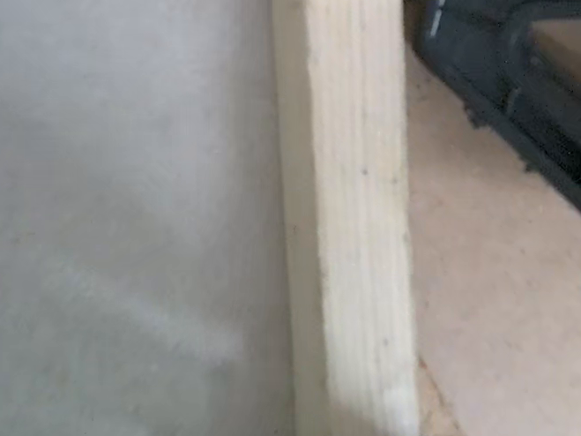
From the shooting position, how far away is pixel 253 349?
0.333ft

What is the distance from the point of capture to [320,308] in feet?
0.281

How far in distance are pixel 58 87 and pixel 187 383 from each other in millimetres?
47

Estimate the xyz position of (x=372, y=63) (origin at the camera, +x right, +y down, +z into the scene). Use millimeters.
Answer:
(12, -20, 80)

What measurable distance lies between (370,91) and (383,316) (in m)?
0.030

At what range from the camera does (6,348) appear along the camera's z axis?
93mm

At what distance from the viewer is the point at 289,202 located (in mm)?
94

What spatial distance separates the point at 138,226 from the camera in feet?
0.310

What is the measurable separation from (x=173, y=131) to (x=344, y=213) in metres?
0.030

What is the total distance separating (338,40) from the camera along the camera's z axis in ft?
0.261

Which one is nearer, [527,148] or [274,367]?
[527,148]

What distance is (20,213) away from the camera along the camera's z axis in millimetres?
91

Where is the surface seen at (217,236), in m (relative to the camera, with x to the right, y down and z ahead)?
(-0.011, 0.002, 0.097)

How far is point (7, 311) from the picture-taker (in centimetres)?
9.2

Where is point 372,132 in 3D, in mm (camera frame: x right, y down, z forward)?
(12, -11, 81)

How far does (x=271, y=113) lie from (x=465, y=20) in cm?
3.4

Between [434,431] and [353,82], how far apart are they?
2.44 inches

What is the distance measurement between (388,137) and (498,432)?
61 mm

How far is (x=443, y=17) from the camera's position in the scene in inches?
3.24
